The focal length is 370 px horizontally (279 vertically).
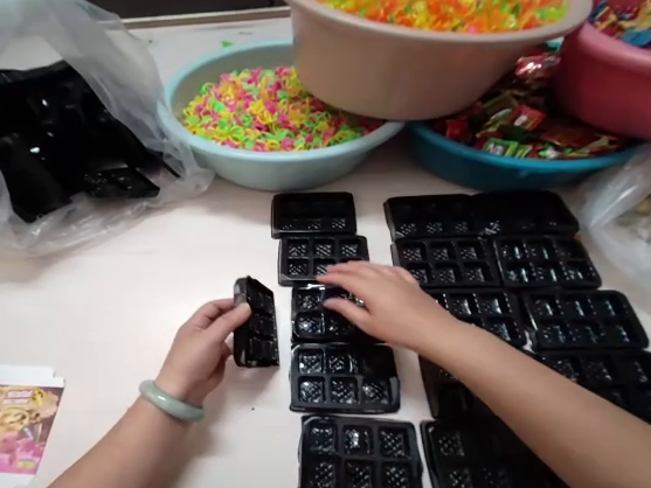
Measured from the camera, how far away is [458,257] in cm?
52.3

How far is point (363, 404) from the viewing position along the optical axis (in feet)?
1.223

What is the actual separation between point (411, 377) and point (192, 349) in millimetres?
252

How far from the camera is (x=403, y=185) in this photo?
0.634 m

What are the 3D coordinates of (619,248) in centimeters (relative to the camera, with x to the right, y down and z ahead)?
(33.2, 1.7, 51.9)

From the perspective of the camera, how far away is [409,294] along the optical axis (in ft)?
1.142

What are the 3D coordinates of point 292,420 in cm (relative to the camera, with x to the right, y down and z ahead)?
(-3.0, 24.4, 35.1)

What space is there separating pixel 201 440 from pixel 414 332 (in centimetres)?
26.0

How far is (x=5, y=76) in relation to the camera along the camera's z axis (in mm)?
471

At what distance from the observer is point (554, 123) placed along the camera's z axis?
1.976 feet

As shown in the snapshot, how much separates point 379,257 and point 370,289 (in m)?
0.184

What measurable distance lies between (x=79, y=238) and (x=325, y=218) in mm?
350

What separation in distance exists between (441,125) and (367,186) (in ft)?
0.417

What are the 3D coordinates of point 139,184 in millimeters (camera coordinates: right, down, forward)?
(-261, -111, 520)

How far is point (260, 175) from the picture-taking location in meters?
0.543

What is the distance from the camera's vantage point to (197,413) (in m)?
0.273

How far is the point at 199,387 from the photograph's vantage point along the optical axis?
0.927ft
